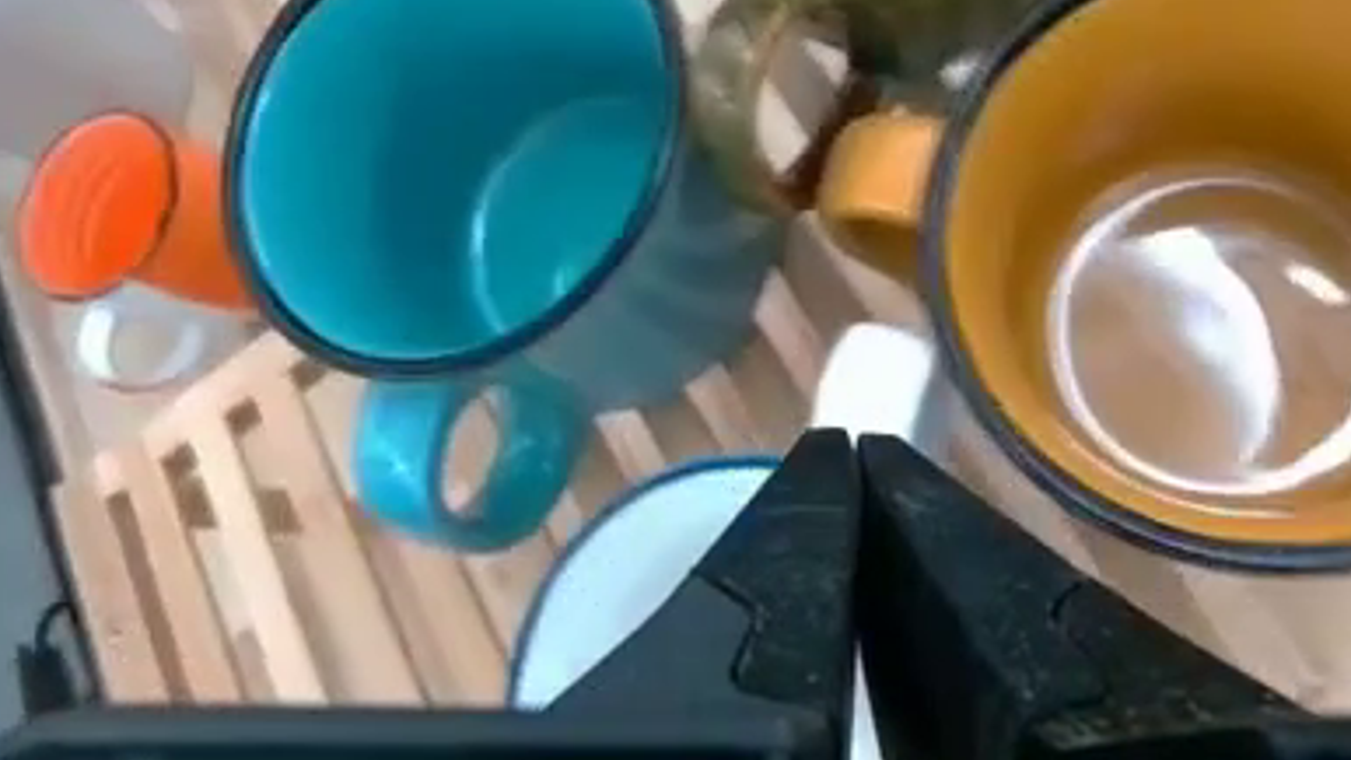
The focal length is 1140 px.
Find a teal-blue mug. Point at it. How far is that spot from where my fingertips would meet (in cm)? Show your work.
Where the fingertips would meet: pixel (853, 479), depth: about 10.9 cm
Teal-blue mug: pixel (498, 239), depth: about 31.9 cm
Forward = object depth - fingertip depth = 31.9 - 10.9 = 21.0 cm
Right of the fingertips: about -7.9 cm
Down from the fingertips: about -3.1 cm
Total distance = sqrt(forward^2 + right^2 + down^2) = sqrt(21.0^2 + (-7.9)^2 + (-3.1)^2) = 22.6 cm
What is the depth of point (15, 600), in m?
1.465
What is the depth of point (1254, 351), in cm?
25.1
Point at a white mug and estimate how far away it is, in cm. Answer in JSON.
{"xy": [54, 54], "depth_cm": 51.1}
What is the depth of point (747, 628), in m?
0.067
